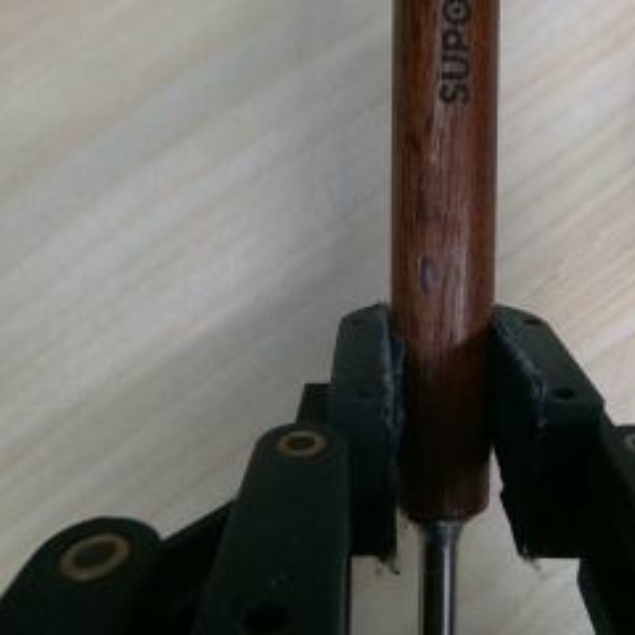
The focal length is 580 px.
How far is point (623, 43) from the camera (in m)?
0.14
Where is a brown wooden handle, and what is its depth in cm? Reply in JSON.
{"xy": [443, 252], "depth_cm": 8.9}
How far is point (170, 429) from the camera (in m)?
0.13
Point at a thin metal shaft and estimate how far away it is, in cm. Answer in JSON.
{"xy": [437, 586], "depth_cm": 9.0}
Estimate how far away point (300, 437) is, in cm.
7.2
